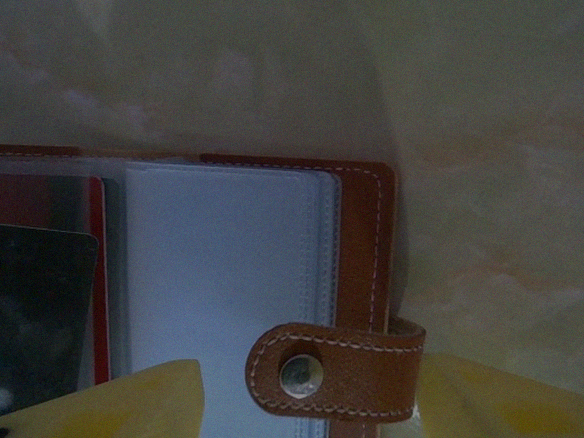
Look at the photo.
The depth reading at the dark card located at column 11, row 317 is 0.126 m.
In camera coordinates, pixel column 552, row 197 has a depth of 0.102 m.
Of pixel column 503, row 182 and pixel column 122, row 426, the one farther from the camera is pixel column 503, row 182.
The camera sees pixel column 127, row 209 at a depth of 0.130 m.
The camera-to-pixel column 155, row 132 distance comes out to 0.139 m.
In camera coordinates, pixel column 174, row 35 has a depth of 0.132 m.
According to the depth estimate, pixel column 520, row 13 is 0.099 m from the camera.
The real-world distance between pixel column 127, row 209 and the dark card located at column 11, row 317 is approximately 0.044 m.
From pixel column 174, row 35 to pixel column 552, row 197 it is 0.114 m.
